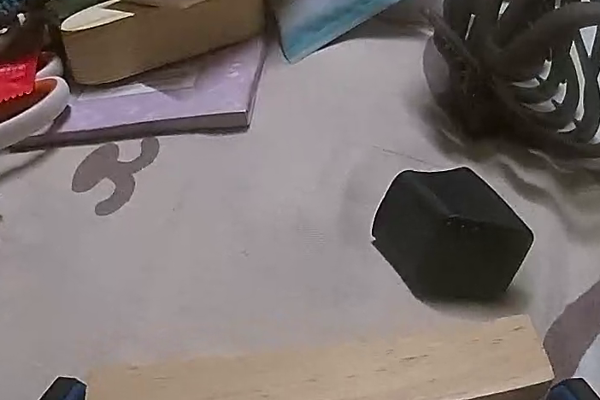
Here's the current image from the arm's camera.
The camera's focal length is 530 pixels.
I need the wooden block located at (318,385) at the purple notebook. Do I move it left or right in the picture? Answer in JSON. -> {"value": "left"}
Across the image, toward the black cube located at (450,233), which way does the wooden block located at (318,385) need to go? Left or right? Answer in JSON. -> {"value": "right"}
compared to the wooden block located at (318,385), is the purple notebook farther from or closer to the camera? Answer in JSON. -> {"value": "farther"}
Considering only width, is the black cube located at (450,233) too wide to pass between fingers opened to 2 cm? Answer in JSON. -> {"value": true}
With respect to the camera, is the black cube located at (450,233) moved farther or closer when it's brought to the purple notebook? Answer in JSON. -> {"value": "farther"}
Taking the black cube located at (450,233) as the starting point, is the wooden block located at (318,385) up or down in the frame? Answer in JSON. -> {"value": "down"}
